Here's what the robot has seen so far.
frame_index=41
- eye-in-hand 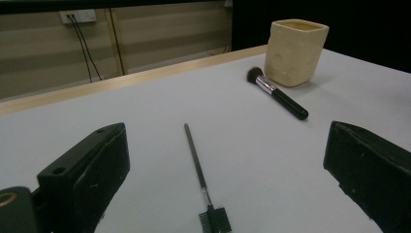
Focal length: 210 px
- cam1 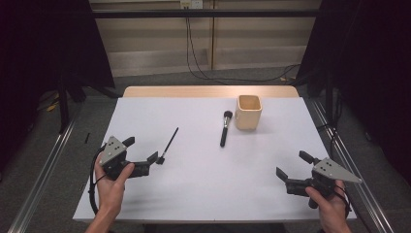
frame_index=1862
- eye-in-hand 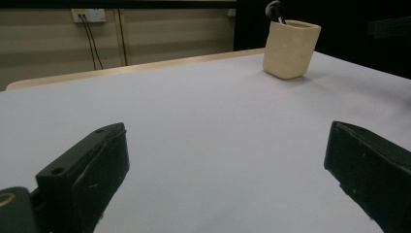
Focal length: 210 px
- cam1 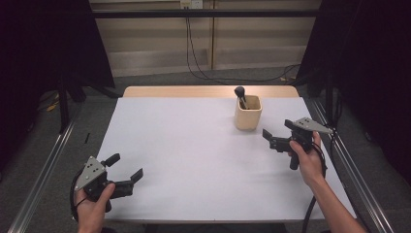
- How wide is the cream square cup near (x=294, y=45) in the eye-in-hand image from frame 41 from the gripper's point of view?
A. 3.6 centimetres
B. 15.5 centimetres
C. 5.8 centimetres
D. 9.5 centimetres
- D. 9.5 centimetres
